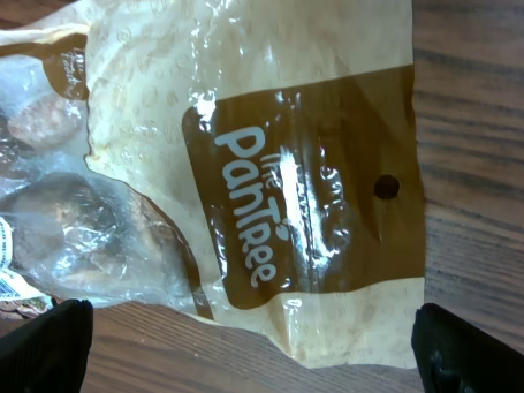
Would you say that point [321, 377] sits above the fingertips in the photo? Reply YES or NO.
NO
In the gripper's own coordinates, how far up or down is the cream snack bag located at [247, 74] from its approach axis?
up 0.057 meters
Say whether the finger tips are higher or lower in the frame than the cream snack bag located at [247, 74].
lower
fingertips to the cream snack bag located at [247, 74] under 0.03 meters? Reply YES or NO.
NO
